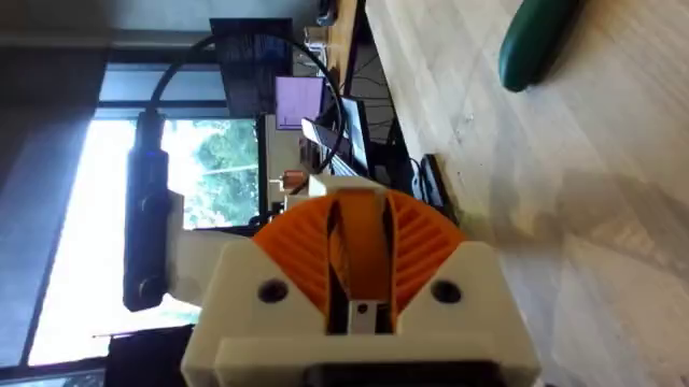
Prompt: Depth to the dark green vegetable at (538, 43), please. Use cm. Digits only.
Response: 27.1

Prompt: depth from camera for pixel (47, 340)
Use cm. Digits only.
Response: 217.5

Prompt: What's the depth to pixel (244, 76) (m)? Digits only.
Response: 2.140

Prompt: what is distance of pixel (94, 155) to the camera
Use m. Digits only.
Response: 2.822

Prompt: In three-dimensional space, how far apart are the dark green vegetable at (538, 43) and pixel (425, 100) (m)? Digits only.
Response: 0.246

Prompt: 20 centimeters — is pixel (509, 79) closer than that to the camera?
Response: no

